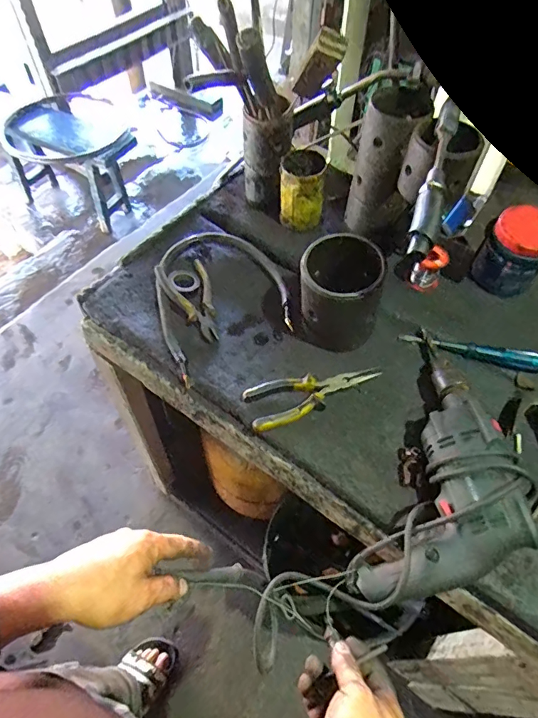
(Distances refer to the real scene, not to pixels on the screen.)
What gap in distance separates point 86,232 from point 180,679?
1763 mm

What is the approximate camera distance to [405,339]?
0.66m

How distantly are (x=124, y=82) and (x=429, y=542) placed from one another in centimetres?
263.7

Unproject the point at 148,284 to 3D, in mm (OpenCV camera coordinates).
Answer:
(-198, -122, 742)

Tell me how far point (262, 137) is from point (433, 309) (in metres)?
0.38

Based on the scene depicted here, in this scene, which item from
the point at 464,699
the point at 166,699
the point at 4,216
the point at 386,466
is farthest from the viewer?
the point at 4,216

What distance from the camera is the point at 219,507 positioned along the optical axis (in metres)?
1.23

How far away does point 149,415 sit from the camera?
0.94 metres

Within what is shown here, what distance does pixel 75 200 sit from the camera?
2096mm

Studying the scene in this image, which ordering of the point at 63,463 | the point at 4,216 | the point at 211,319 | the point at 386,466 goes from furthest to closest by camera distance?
the point at 4,216 → the point at 63,463 → the point at 211,319 → the point at 386,466

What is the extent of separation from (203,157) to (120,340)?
203.7 cm

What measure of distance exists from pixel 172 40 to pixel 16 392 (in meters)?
1.89

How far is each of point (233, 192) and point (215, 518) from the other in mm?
847

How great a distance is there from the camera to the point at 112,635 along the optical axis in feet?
3.51

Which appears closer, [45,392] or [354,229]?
[354,229]

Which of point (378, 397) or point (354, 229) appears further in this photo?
point (354, 229)

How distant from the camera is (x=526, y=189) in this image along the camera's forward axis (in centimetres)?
115.4

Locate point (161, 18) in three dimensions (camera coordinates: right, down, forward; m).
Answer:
(-0.491, -1.551, 2.054)

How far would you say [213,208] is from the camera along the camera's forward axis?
0.82 m

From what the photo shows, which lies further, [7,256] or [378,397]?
[7,256]

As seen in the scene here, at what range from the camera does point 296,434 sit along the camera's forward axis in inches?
23.77

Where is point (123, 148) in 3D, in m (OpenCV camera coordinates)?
(-0.587, -0.848, 1.818)

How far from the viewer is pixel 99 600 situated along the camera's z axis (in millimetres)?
375
